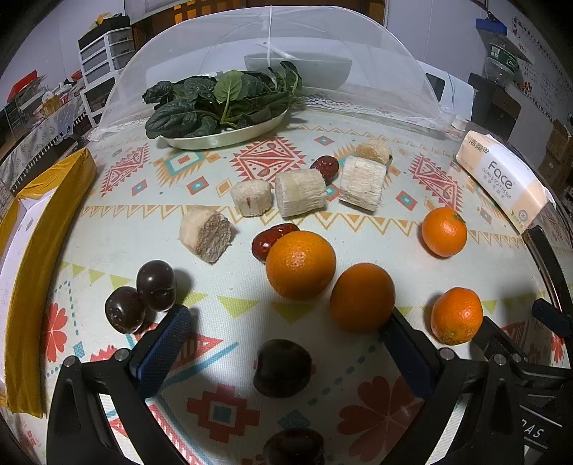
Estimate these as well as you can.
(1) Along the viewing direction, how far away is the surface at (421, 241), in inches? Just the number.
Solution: 5.5
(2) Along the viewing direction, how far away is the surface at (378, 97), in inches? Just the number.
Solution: 10.1
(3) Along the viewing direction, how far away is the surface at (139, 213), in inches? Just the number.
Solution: 6.2
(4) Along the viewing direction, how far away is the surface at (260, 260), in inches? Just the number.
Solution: 5.0
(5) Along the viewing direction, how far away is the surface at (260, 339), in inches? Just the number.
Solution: 4.1
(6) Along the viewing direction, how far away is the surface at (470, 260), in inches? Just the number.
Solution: 5.1
